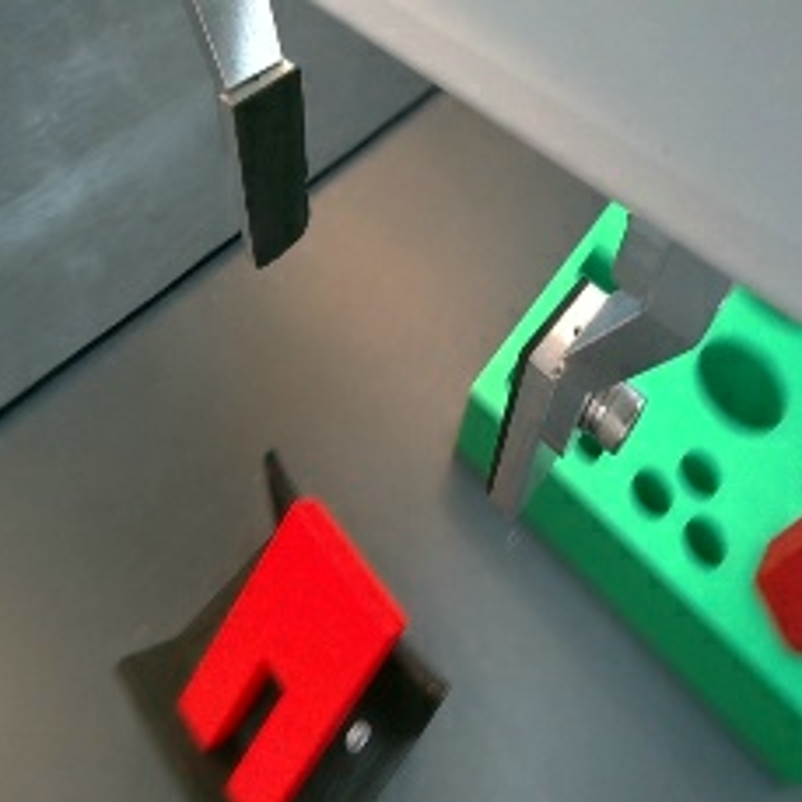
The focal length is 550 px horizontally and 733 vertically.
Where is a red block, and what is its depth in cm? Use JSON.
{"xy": [313, 618], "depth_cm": 24.2}
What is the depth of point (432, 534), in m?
0.339
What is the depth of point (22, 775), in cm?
27.9
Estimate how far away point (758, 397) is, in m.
0.349
